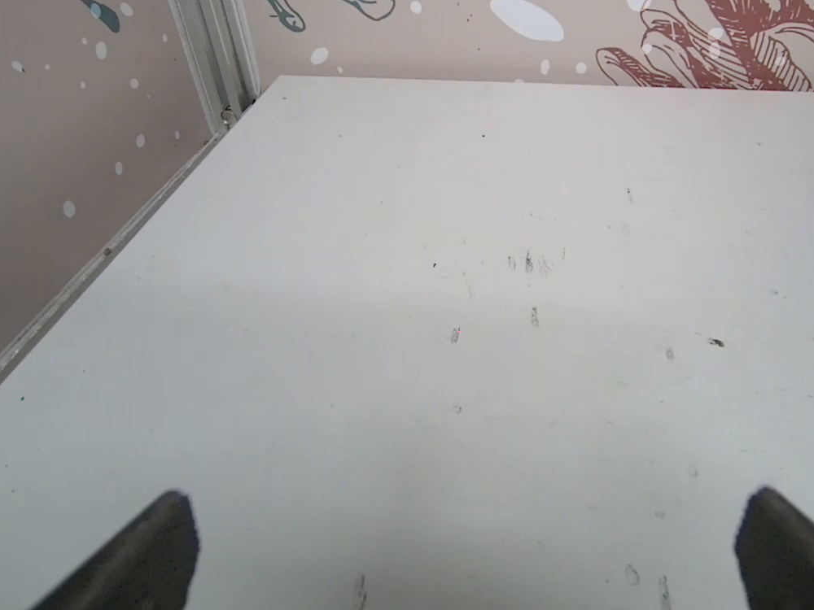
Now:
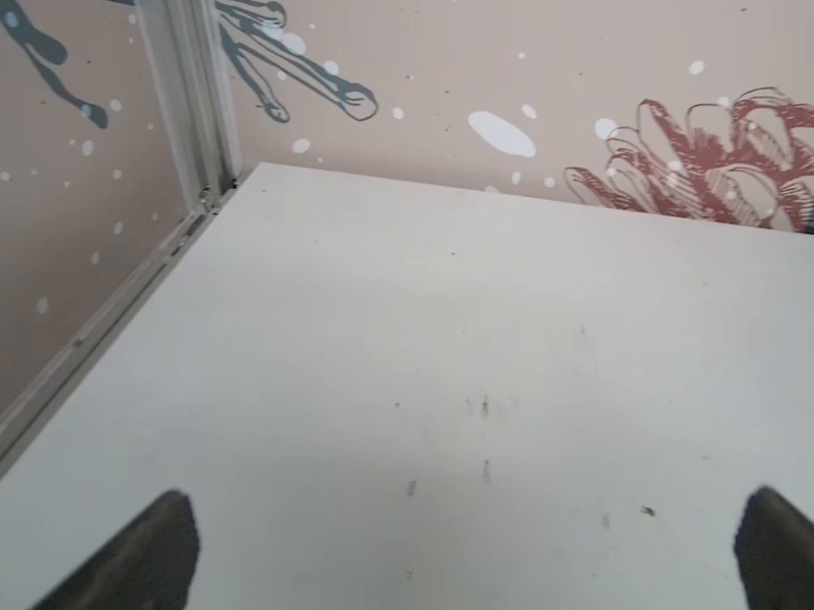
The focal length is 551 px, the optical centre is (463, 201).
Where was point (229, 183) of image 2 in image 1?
[249, 101]
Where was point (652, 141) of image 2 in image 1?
[690, 8]
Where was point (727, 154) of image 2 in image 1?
[774, 13]
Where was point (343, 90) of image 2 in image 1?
out of view
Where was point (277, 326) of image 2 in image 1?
[304, 207]
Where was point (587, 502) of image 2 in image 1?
[648, 338]
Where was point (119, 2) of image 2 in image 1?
out of view
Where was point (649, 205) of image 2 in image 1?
[690, 82]
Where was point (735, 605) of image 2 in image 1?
out of view
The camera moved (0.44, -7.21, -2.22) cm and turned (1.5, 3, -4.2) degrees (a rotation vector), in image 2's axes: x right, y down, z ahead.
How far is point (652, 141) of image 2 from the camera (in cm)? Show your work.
In image 1: (690, 8)
Lens distortion: small, but non-square pixels can throw off triangulation
Estimated depth: about 47.8 cm
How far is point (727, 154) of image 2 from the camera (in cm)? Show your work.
In image 1: (774, 13)
Lens distortion: small, but non-square pixels can throw off triangulation
Estimated depth: about 47.5 cm
